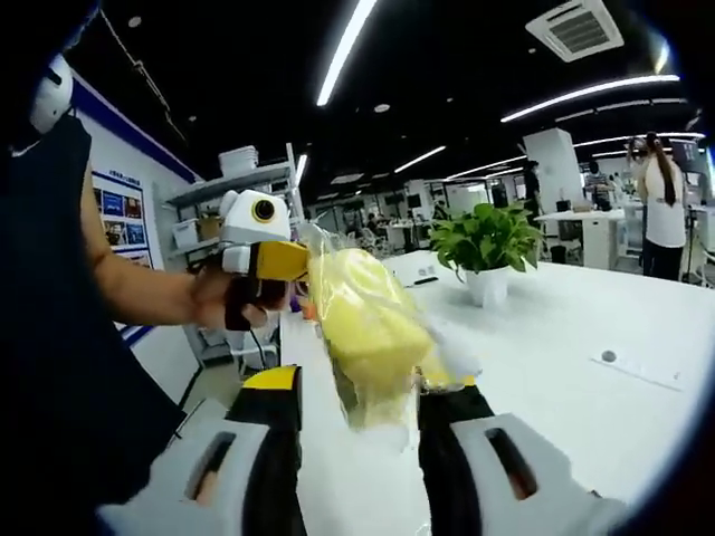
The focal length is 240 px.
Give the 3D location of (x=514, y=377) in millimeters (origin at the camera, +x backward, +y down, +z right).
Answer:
(-357, 229, 313)

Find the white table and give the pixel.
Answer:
[581,369]

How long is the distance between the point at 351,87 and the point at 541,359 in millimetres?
3305

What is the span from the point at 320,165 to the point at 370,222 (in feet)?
6.192

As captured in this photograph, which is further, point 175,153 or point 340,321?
point 175,153

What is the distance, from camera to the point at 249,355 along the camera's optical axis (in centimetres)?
112.9

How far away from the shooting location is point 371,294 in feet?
0.323

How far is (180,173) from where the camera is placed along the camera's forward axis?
7.796ft

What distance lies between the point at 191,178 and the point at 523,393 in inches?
158.52

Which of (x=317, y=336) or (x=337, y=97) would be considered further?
(x=337, y=97)

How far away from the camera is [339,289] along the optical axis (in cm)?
10.0

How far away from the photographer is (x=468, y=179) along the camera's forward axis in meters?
5.315

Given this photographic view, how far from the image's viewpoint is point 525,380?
33.8 cm

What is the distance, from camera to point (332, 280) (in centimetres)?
10.4

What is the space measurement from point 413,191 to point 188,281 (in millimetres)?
6015

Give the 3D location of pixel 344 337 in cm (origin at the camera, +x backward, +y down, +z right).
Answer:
(-8.5, 2.7, -0.5)

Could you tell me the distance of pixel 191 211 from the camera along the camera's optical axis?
2745 millimetres

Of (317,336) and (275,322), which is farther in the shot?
(275,322)
